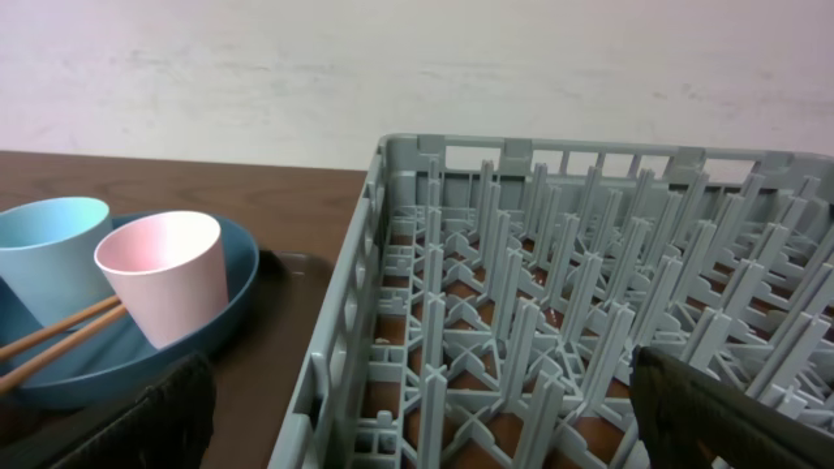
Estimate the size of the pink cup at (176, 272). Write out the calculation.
Actual size ≈ 8.9 cm
Edge pixels: (141, 219), (209, 321)
Size in the image = √((209 − 141)² + (321 − 219)²) = 123 px
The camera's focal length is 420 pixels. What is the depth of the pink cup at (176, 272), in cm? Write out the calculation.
Depth = focal length × actual size ÷ size in the image = 420 × 8.9 ÷ 123 = 30.4 cm
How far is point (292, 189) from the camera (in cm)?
55.6
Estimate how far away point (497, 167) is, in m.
0.465
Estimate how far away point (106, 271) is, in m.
0.255
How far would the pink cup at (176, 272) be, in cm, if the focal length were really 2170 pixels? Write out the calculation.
Depth = focal length × actual size ÷ size in the image = 2170 × 8.9 ÷ 123 = 157.0 cm
